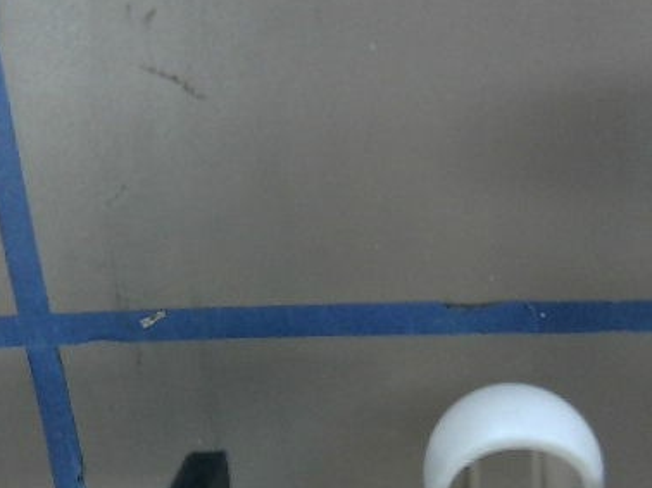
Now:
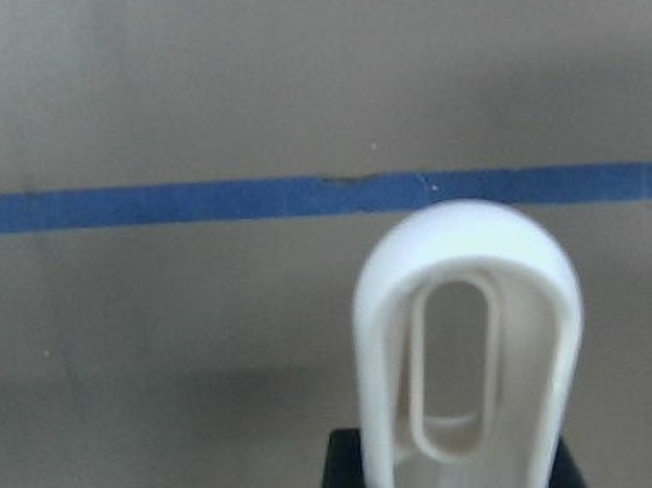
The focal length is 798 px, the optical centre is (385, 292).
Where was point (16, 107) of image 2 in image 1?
[191, 239]
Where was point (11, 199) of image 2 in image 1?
[181, 312]
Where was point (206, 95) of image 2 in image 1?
[350, 233]
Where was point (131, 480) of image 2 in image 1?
out of view
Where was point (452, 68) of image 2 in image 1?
[563, 216]
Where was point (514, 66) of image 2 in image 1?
[618, 216]
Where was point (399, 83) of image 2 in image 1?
[516, 227]
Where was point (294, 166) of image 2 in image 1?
[421, 293]
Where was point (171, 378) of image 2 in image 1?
[305, 467]
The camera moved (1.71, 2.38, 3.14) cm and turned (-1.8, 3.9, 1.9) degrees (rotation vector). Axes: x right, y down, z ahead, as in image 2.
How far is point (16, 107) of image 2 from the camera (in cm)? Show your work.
Match in image 1: (191, 239)
Lens distortion: small
Without the rotation = (191, 239) rotated by (1.8, -3.9, -1.9) degrees = (130, 220)
Disparity in x = 130 - 16 = 114 px
Pixels from centre = 130 - 385 = -255 px
Depth = (focal length * move right - pixels from centre * move ahead) / disparity = (798 * 1.71 - (-255) * 3.14) / 114 = (1364.58 - (-800.7)) / 114 = 2165.28 / 114 = 19.0 cm
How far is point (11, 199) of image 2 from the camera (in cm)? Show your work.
Match in image 1: (181, 312)
Lens distortion: small
Without the rotation = (181, 312) rotated by (1.8, -3.9, -1.9) degrees = (123, 295)
Disparity in x = 123 - 11 = 112 px
Pixels from centre = 123 - 385 = -262 px
Depth = (focal length * move right - pixels from centre * move ahead) / disparity = (798 * 1.71 - (-262) * 3.14) / 112 = (1364.58 - (-822.68)) / 112 = 2187.26 / 112 = 19.5 cm
